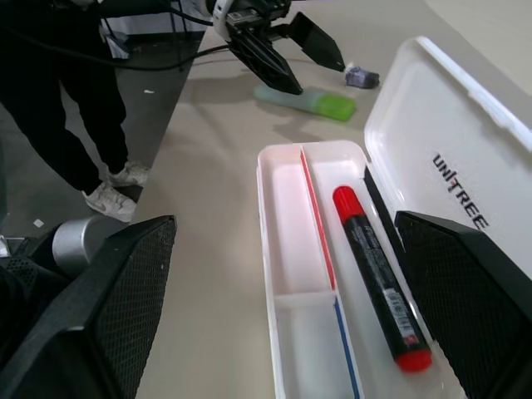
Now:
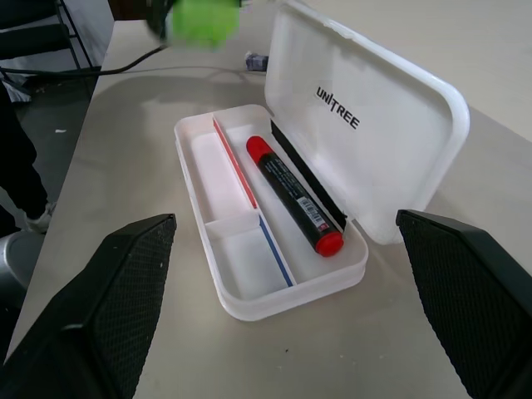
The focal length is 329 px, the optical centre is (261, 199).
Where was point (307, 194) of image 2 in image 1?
[397, 286]
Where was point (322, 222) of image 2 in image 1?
[411, 332]
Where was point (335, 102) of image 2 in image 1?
[457, 184]
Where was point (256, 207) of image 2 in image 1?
[334, 286]
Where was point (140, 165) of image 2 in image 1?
[216, 192]
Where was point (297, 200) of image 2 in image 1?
[383, 291]
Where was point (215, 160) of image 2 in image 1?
[295, 202]
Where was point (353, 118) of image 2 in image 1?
[479, 216]
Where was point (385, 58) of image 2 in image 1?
out of view
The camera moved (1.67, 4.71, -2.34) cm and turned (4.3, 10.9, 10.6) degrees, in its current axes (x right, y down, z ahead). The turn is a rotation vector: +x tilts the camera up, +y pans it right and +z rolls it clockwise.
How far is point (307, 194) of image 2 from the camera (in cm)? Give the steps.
Same point in image 1: (397, 286)
Lens distortion: small
With the camera's turn undone = (397, 286) rotated by (-4.3, -10.9, -10.6) degrees = (345, 287)
Shift in y = 287 − 194 = 93 px
Pixels from centre = 287 − 199 = 88 px
Depth = (focal length × move down − pixels from centre × move ahead) ÷ shift = (329 × 4.71 − 88 × (-2.34)) ÷ 93 = (1549.59 − (-205.92)) ÷ 93 = 1755.51 ÷ 93 = 18.9 cm
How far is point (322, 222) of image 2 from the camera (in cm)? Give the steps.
Same point in image 1: (411, 332)
Lens distortion: small
With the camera's turn undone = (411, 332) rotated by (-4.3, -10.9, -10.6) degrees = (367, 327)
Shift in y = 327 − 222 = 105 px
Pixels from centre = 327 − 199 = 128 px
Depth = (focal length × move down − pixels from centre × move ahead) ÷ shift = (329 × 4.71 − 128 × (-2.34)) ÷ 105 = (1549.59 − (-299.52)) ÷ 105 = 1849.11 ÷ 105 = 17.6 cm
